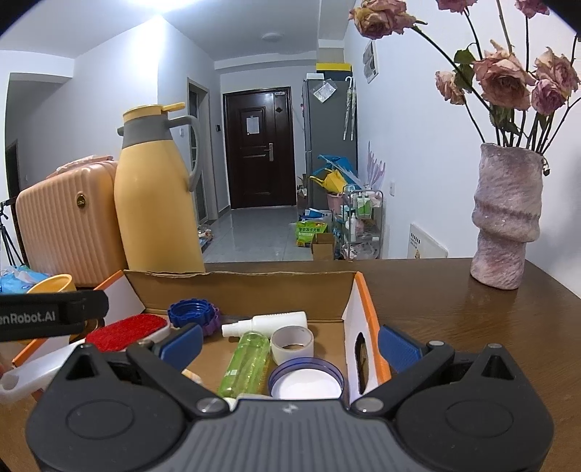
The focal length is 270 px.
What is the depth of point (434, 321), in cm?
31.3
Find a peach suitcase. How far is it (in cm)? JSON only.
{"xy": [67, 217], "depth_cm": 35.8}
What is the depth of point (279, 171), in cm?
428.4
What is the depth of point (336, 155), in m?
2.677
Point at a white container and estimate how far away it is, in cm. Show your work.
Position in the image: (265, 325)
Edge pixels: (222, 330), (306, 322)
Span in the image = √((306 − 222)² + (330 − 322)²) = 84 px
Physical span ≈ 9.6 cm
Depth = focal length × physical span ÷ span in the image = 270 × 9.6 ÷ 84 = 30.9 cm
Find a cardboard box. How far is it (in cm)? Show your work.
Position in the image: (323, 243)
Edge pixels: (311, 246), (334, 246)
Span in the image = 334 − 311 = 23 px
Physical span ≈ 18.3 cm
Depth = focal length × physical span ÷ span in the image = 270 × 18.3 ÷ 23 = 214.8 cm
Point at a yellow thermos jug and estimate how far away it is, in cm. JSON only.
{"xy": [154, 202], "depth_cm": 36.6}
